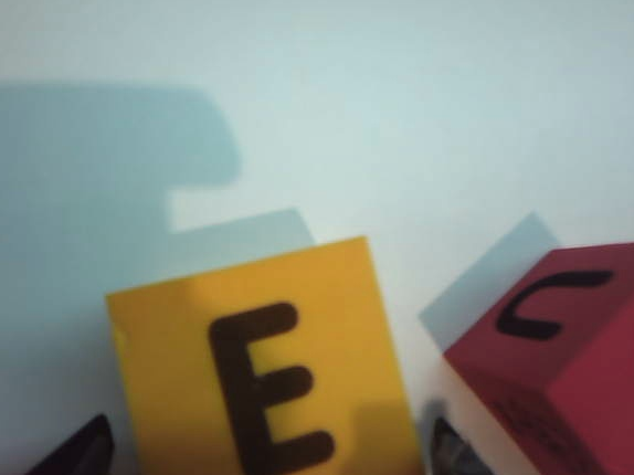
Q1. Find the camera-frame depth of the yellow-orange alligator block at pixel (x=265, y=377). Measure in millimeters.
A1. 93 millimeters.

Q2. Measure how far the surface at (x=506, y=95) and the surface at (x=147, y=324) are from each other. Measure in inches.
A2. 5.2 inches.

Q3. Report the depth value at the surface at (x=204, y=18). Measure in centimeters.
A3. 14.9 centimeters.

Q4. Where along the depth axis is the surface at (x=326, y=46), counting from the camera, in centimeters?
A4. 15.4 centimeters.

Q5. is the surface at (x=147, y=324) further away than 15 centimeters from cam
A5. No.

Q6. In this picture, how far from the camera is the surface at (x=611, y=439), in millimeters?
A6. 102 millimeters.

